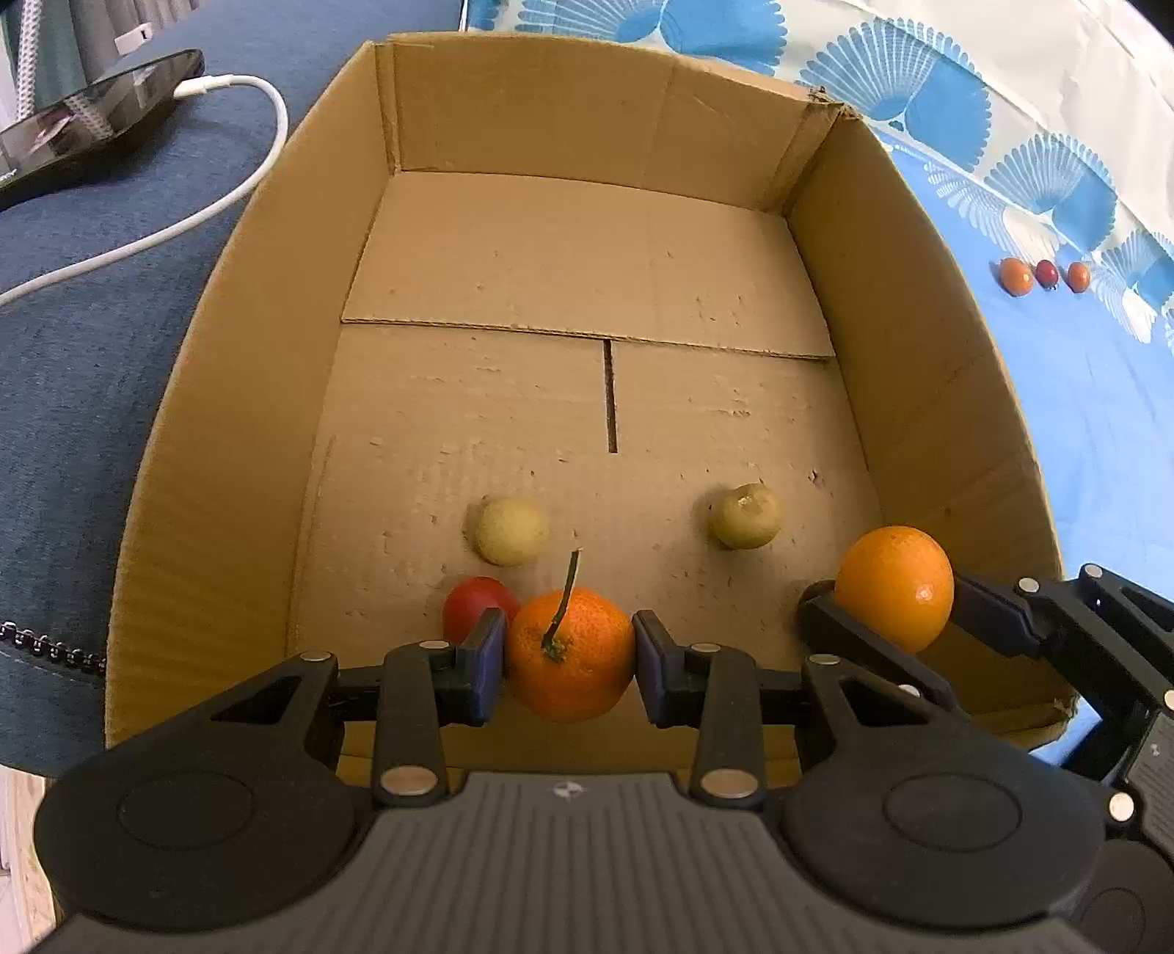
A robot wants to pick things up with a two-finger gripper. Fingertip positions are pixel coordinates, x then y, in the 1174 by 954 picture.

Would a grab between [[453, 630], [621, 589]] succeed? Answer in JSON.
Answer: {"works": false, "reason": "misses"}

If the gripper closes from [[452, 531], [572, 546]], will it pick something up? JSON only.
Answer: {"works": true}

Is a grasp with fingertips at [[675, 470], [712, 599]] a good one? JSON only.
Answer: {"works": false, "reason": "slips"}

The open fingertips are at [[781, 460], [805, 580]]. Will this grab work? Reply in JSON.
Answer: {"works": false, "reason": "misses"}

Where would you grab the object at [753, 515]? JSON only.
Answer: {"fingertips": [[704, 481], [768, 572]]}

